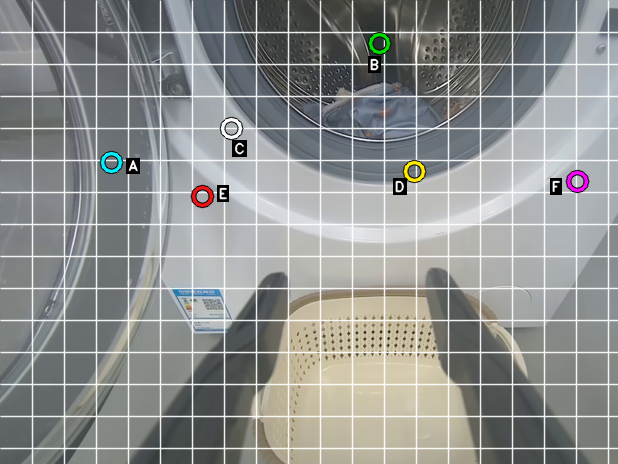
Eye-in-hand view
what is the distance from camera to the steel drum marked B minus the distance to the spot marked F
about 9.5 inches
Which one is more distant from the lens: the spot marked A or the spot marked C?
the spot marked C
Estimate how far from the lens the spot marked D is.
about 13.6 inches
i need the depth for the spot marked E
about 14.5 inches
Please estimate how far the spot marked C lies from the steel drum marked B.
about 14.4 inches
